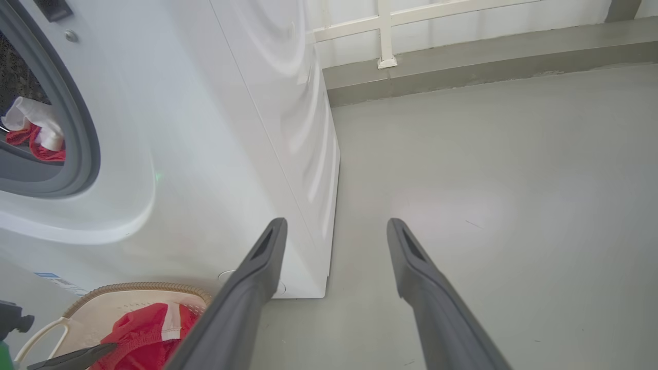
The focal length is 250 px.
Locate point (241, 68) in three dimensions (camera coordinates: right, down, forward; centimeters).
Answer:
(-7.8, -12.3, 22.2)

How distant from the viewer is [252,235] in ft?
1.02

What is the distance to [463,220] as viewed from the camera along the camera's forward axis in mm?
516

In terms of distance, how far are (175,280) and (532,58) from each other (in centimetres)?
119.3

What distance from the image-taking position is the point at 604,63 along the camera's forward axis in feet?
2.55

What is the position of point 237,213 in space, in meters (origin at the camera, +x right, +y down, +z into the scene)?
(-0.102, 0.007, 0.282)

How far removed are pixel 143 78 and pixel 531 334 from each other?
1.766 feet

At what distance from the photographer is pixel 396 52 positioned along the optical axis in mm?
1054

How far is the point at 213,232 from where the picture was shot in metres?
0.32

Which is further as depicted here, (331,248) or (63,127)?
(331,248)

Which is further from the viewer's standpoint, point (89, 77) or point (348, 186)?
point (348, 186)

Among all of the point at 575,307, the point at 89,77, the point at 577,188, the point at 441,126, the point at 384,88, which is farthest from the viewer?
the point at 384,88

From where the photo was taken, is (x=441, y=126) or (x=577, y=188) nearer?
(x=577, y=188)

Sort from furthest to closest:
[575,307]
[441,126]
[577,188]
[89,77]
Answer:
[441,126]
[577,188]
[575,307]
[89,77]

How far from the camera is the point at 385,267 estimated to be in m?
0.48

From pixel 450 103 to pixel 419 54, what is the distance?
32.5 centimetres

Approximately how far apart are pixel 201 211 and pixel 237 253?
8.7 cm

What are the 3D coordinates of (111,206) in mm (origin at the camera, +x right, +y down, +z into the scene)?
(-286, 0, 326)

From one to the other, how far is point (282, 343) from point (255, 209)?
0.911 feet

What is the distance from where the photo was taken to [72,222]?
1.185 feet

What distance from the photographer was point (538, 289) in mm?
393

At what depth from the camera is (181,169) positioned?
24.1 cm

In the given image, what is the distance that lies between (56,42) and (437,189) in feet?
2.08
